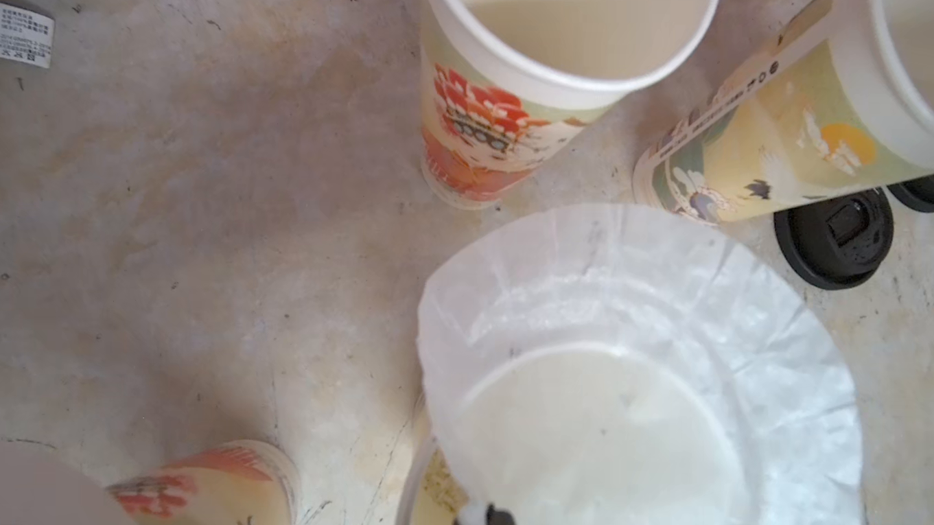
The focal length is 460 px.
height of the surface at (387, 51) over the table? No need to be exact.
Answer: 0cm
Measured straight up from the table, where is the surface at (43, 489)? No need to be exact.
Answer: 16cm
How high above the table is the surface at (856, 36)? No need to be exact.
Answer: 16cm
